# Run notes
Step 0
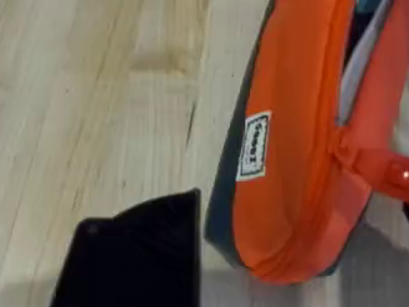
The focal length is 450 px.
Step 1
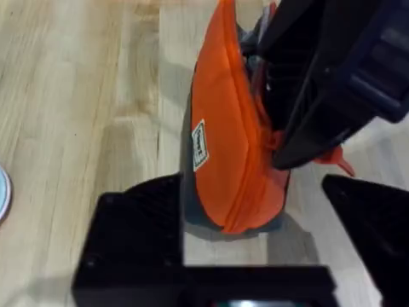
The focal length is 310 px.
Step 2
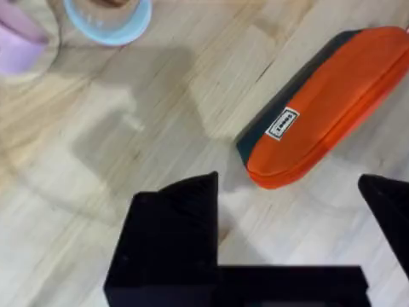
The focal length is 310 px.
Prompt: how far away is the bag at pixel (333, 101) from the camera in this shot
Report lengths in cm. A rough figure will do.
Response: 30 cm

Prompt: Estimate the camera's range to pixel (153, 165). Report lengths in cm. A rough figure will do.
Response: 35 cm

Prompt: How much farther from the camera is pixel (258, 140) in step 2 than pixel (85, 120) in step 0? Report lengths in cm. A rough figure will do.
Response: 5 cm

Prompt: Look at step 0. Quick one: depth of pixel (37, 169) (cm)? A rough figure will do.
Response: 27 cm

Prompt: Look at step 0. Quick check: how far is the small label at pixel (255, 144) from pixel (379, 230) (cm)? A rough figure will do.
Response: 10 cm

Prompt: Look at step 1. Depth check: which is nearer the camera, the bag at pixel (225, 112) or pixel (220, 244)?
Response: The bag at pixel (225, 112)

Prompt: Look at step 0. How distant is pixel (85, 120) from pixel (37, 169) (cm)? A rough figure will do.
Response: 4 cm

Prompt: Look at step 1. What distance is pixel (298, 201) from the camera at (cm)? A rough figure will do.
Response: 30 cm

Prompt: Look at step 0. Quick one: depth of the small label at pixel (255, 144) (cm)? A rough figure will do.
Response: 24 cm

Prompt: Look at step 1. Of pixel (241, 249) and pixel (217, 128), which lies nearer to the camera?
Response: Pixel (217, 128)

